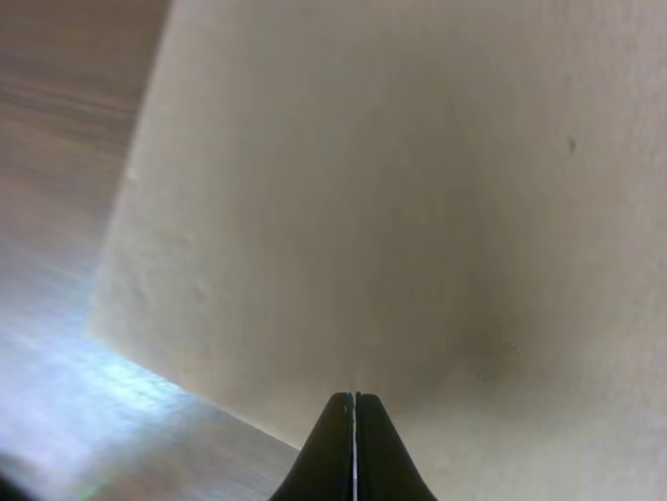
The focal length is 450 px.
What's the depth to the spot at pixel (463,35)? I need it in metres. Roughly 0.204 metres.
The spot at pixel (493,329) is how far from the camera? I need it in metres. It's 0.199 metres away.
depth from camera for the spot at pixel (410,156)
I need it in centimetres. Looks like 21.8 centimetres.
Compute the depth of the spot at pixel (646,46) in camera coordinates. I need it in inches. Estimated at 6.9 inches.
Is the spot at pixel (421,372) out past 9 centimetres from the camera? Yes.
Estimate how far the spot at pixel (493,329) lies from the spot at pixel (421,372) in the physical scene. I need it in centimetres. Somewhere around 3.8 centimetres.
